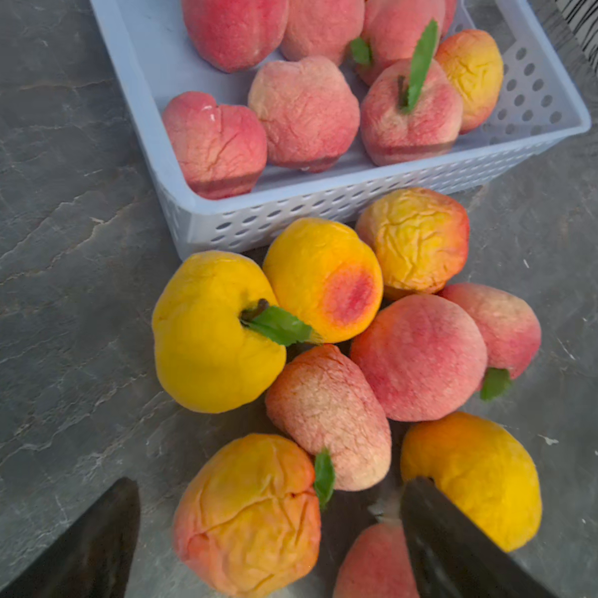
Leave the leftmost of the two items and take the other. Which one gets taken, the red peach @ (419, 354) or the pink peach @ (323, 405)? the red peach
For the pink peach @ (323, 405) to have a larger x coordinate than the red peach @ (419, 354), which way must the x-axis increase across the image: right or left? left
